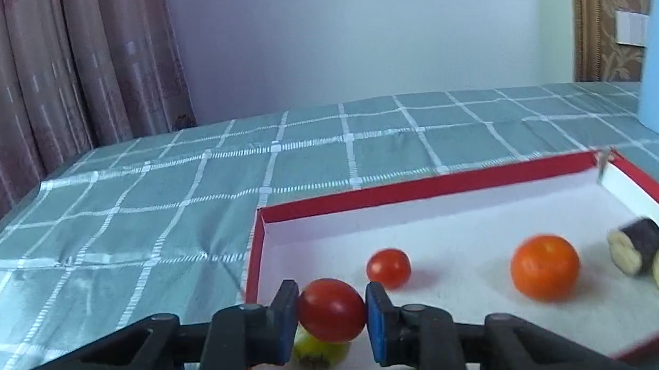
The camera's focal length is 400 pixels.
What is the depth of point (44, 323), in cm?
24.5
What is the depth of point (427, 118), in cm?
52.9
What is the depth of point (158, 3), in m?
1.117
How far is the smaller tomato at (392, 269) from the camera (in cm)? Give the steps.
True span ≈ 2.8 cm
Edges: (370, 258), (409, 278)
Span in the image = √((409 − 370)² + (278 − 258)²) = 44 px
Depth = focal length × true span / span in the image = 400 × 2.8 / 44 = 25.5 cm
